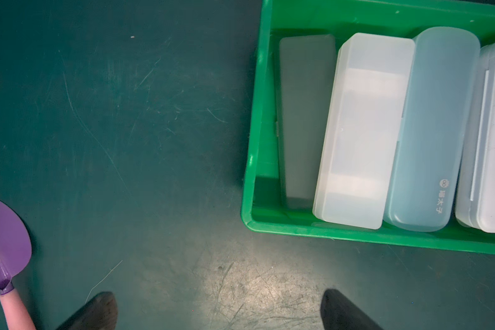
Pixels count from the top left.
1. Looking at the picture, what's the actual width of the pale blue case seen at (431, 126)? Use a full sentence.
The real width of the pale blue case seen at (431, 126) is roughly 7 cm.
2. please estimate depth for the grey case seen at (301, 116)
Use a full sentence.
Along the camera's viewing axis, the grey case seen at (301, 116) is 26 cm out.
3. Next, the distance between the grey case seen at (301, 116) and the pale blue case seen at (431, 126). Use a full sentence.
distance from the grey case seen at (301, 116) to the pale blue case seen at (431, 126) is roughly 15 cm
